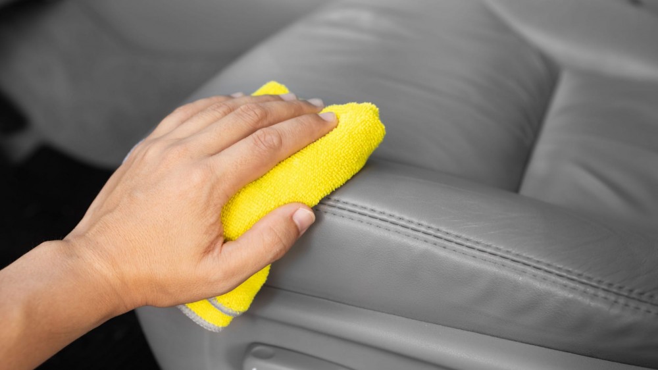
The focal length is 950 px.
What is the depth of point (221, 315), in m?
0.627
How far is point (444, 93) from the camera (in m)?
0.805
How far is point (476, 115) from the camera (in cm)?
79.3
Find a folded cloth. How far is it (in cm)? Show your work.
Location: (291, 187)
Endpoints: (194, 320), (364, 103)
Size in the image = √((364 - 194)² + (320 - 103)²) = 276 px
Real size ≈ 18.0 cm
Depth = focal length × real size / size in the image = 950 × 18.0 / 276 = 62.0 cm
